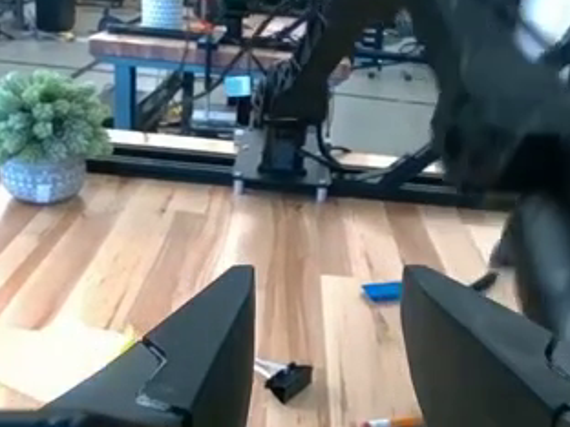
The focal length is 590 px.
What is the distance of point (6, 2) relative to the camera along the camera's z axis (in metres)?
4.874

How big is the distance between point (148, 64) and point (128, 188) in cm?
109.4

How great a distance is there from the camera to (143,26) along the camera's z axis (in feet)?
6.051

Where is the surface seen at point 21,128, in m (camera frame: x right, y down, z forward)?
(-0.276, -0.089, 0.613)

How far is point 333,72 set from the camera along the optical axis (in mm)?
690

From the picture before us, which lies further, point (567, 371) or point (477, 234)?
point (477, 234)

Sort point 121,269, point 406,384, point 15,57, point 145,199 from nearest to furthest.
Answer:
point 406,384, point 121,269, point 145,199, point 15,57

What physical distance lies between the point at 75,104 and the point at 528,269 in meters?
0.533

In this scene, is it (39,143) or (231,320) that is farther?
(39,143)

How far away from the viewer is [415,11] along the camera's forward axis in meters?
0.444

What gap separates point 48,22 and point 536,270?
530.7cm

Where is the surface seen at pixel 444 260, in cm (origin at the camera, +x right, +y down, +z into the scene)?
(17.4, 5.0, 64.9)

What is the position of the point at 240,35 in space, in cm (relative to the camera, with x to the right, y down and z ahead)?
(-13.5, -53.7, 176.4)

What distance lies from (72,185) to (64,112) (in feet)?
0.285

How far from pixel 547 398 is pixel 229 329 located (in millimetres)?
38

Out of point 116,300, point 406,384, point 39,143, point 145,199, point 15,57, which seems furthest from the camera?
point 15,57

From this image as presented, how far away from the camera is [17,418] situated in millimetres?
35

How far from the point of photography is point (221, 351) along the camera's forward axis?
72 millimetres

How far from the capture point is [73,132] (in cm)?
63.7

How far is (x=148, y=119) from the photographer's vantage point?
6.688 feet

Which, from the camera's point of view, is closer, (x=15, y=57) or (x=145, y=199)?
(x=145, y=199)

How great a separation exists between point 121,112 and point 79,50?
3421mm

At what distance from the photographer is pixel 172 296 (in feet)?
1.755
